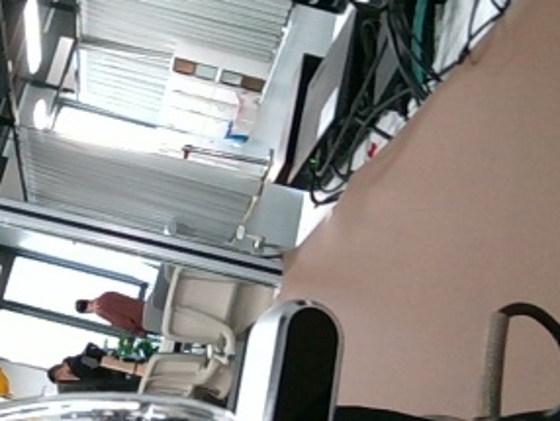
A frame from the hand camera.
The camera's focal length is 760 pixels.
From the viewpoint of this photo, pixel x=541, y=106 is 58.2 cm away.
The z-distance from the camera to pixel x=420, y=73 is 86.0 cm.
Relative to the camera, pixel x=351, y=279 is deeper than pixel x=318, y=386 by 72.0 cm.
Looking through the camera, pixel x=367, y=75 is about 99.2 cm away.
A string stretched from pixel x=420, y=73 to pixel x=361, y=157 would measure 23.3 cm.
